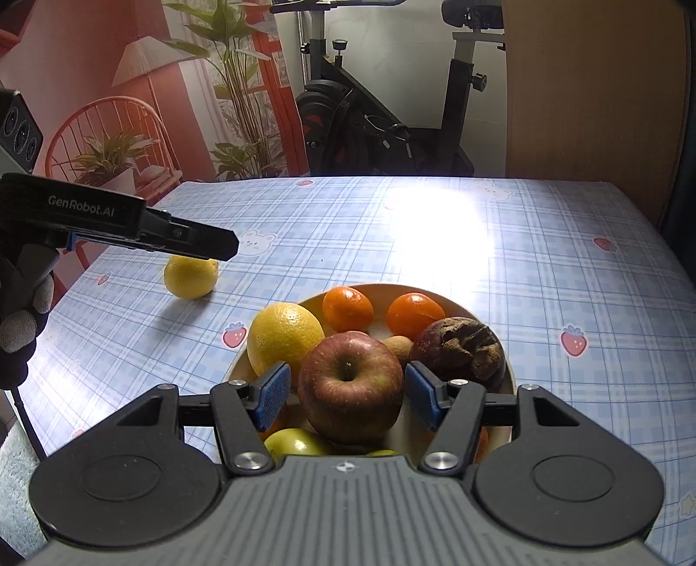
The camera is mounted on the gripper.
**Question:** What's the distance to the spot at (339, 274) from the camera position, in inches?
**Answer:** About 12.6 inches.

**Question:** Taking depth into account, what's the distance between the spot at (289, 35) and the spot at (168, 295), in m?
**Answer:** About 1.409 meters.

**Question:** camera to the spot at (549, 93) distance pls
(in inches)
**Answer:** About 14.2 inches.

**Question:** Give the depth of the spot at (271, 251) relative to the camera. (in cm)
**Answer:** About 37.3 centimeters.

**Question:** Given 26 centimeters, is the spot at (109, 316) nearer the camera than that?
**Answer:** No.

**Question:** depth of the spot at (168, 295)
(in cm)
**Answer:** About 35.0 centimeters.

